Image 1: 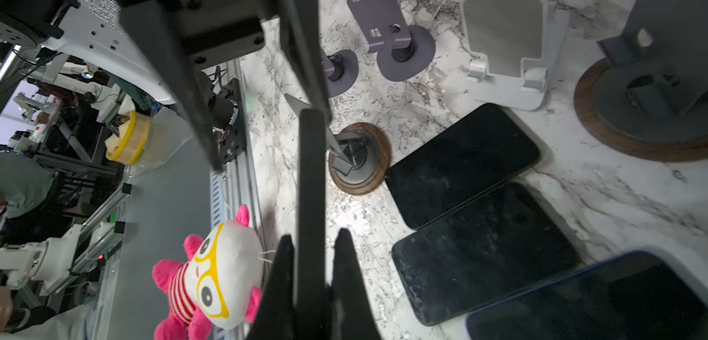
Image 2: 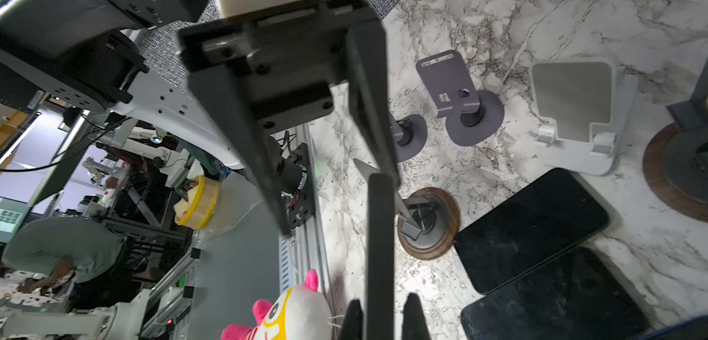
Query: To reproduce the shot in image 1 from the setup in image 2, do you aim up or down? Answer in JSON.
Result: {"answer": "down"}
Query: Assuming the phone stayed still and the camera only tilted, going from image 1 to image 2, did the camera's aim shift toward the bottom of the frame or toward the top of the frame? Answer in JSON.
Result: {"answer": "toward the top of the frame"}
